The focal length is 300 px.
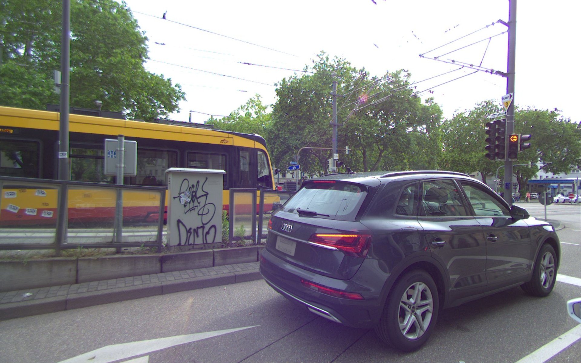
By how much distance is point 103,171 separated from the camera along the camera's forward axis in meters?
4.22

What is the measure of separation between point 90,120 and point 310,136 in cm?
3594

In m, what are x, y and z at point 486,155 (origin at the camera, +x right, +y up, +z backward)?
(7.06, 1.00, -10.86)

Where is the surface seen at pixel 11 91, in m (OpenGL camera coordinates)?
(-17.97, 5.68, -19.07)

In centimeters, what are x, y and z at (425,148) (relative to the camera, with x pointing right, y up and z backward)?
(1975, 511, -4423)

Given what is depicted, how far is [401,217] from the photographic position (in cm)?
287

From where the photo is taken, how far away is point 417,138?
4085 centimetres

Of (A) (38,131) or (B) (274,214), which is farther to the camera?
(A) (38,131)

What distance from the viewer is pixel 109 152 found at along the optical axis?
423 cm

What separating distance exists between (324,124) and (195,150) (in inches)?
1187

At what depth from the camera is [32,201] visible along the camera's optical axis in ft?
26.6

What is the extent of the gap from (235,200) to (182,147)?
2627 mm

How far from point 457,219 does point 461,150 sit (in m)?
82.6

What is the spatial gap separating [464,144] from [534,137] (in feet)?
46.8

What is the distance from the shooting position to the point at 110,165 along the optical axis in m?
4.26

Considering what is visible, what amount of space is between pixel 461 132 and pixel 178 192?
8481cm

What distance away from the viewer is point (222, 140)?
35.6 ft

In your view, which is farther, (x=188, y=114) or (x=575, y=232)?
(x=188, y=114)

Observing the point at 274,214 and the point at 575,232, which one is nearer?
the point at 274,214

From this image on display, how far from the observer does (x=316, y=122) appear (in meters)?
43.3

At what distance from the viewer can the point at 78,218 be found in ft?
28.5

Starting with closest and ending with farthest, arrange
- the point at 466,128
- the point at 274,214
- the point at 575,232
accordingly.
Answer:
the point at 274,214 < the point at 575,232 < the point at 466,128

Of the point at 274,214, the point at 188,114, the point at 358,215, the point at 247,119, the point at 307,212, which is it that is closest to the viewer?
the point at 358,215
